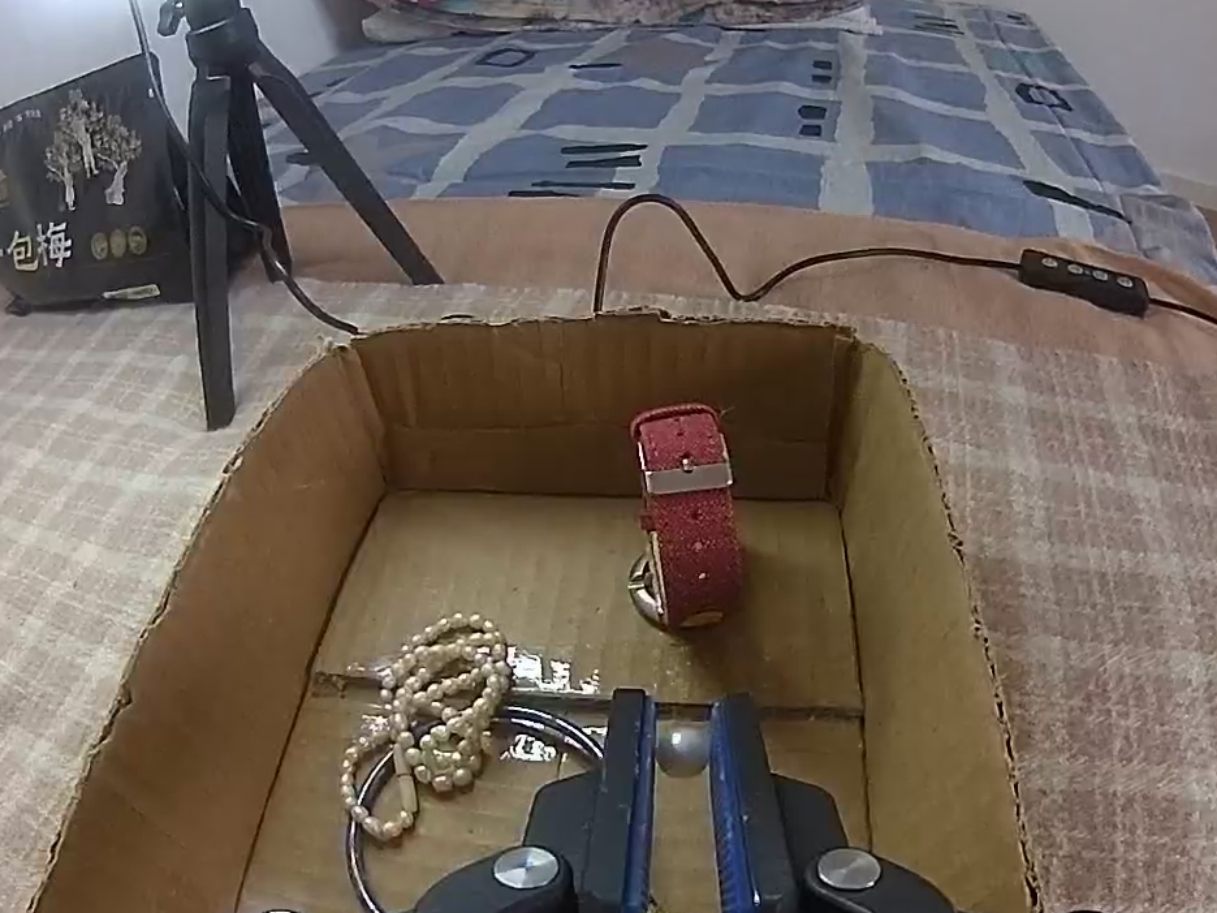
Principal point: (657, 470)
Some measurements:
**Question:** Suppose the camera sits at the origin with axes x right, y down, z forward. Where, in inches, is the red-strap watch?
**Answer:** (0.2, 0.6, 7.1)

